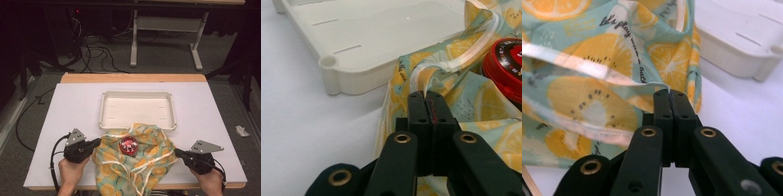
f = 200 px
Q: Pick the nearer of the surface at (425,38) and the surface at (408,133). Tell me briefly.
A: Closer: the surface at (408,133)
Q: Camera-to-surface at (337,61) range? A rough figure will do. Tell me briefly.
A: About 172 millimeters from the camera.
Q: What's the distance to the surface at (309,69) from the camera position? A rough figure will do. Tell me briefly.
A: Roughly 214 millimeters.
